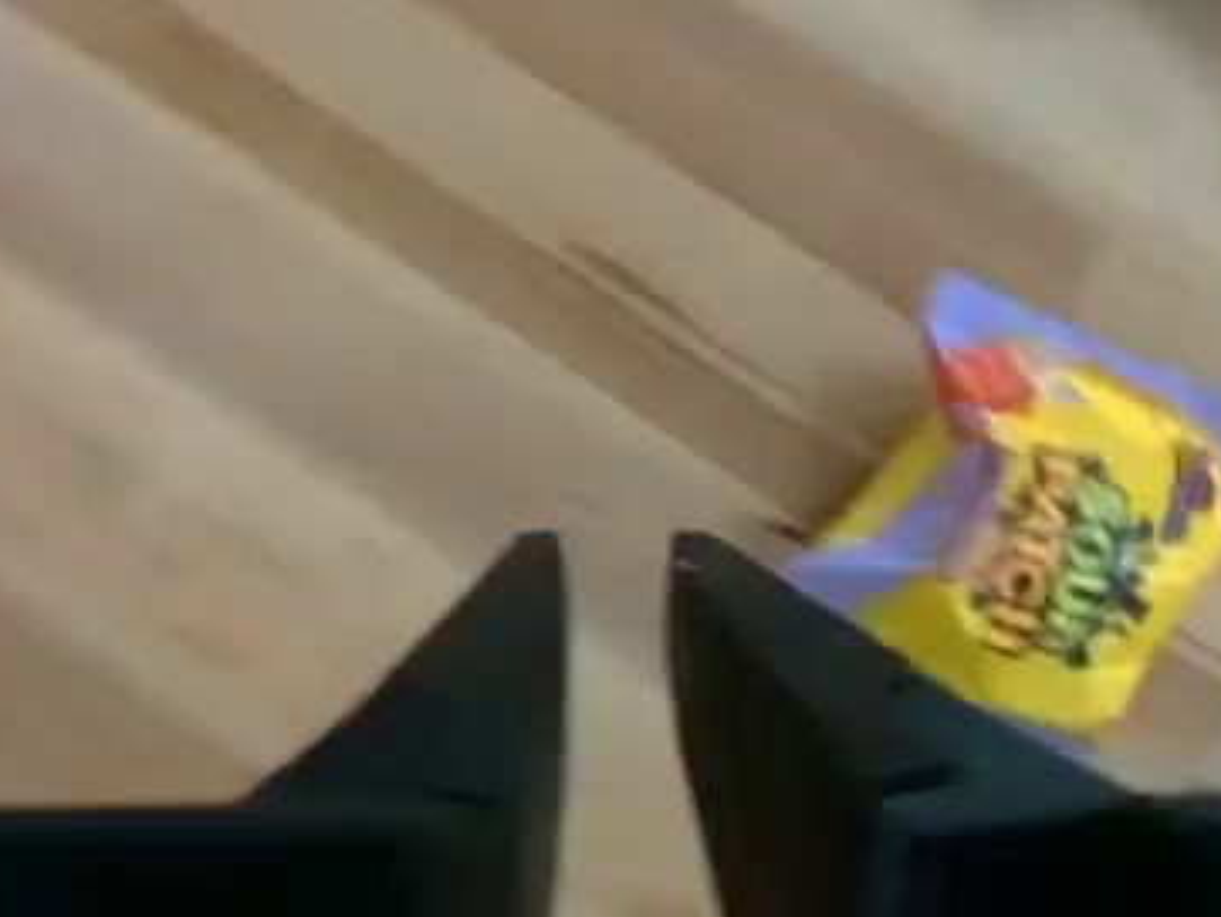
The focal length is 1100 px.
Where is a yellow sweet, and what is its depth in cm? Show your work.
Position in the image: (1040, 543)
Endpoints: (900, 444), (1192, 595)
Apparent span = √((1192 − 900)² + (595 − 444)²) = 329 px
Actual span ≈ 6.2 cm
Depth = focal length × actual span / apparent span = 1100 × 6.2 / 329 = 20.7 cm
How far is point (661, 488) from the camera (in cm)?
21.8
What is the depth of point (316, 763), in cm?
6.3
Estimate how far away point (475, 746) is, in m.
0.064
